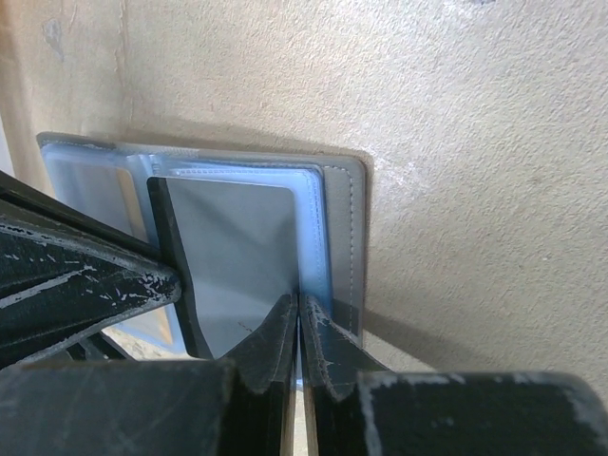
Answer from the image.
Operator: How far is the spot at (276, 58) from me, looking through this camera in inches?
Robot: ~5.1 in
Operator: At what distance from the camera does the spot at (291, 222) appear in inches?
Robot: ~5.4 in
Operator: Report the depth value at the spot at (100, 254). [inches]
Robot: ~5.4 in
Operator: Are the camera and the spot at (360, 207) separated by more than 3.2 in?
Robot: Yes
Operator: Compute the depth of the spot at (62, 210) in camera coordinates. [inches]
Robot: ~5.5 in
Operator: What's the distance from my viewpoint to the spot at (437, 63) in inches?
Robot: ~4.1 in
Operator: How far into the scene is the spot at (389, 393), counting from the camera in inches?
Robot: ~1.2 in
